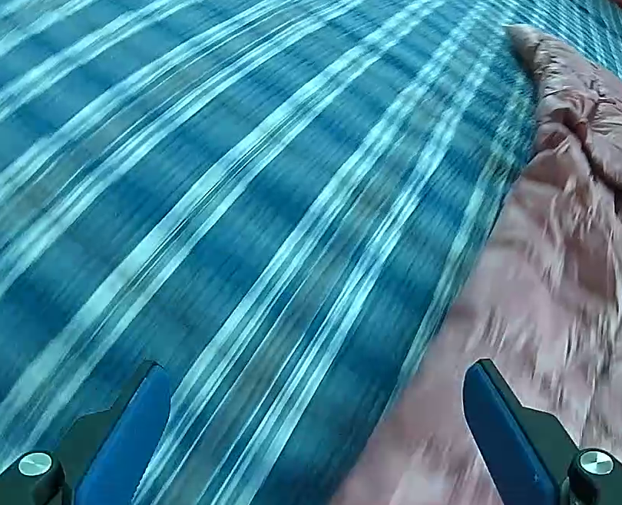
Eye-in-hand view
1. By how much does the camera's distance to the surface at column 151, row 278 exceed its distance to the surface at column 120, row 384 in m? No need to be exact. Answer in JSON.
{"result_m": 0.02}
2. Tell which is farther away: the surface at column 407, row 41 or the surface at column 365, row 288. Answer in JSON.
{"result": "surface at column 407, row 41"}
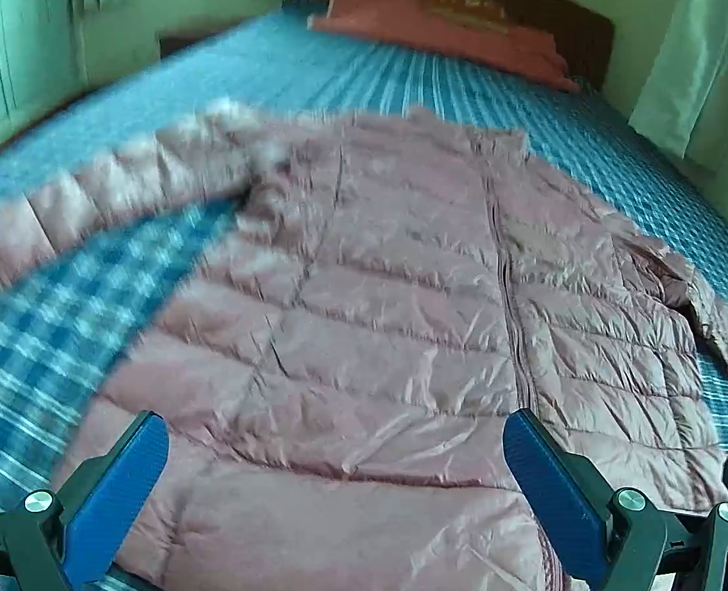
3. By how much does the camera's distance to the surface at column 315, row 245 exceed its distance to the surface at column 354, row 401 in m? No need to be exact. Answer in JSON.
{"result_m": 0.10}
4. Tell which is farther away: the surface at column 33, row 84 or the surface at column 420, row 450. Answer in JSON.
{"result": "surface at column 33, row 84"}
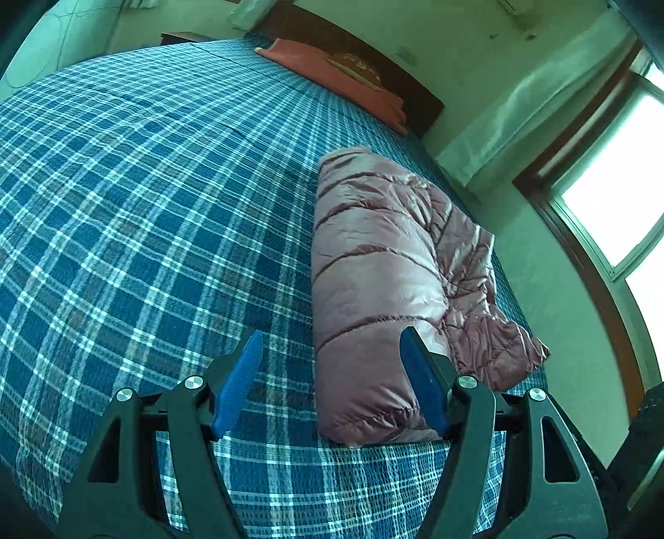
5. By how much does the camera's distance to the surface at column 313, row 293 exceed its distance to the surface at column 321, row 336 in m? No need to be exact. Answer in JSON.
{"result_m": 0.03}
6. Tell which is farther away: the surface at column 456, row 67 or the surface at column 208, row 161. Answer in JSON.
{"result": "surface at column 456, row 67"}
